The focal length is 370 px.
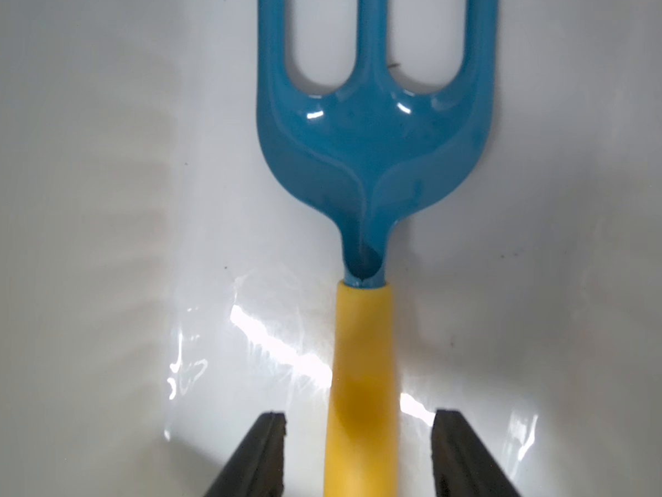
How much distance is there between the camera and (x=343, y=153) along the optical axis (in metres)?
0.110

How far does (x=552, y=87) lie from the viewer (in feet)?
0.331

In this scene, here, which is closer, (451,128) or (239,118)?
(451,128)

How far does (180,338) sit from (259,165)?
0.069m

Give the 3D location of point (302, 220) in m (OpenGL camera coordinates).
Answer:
(-0.009, 0.009, -0.124)

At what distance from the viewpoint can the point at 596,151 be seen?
0.102 m

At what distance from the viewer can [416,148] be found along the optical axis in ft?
0.347

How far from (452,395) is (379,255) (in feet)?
0.173

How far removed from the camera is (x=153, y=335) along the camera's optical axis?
0.137 metres

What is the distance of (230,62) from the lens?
12.2 centimetres

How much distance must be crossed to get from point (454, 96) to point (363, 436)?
0.091 meters

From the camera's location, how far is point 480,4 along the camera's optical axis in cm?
9.7

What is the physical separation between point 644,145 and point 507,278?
0.051 metres

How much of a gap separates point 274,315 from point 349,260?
0.039 metres

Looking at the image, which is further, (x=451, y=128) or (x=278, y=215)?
(x=278, y=215)

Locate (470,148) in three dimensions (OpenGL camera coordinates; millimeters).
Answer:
(41, 27, -105)

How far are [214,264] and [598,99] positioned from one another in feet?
0.427

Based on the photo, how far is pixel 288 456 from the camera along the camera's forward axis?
140 mm

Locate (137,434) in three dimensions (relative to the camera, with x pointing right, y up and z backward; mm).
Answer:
(-68, -61, -139)

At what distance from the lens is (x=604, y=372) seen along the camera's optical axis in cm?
11.4
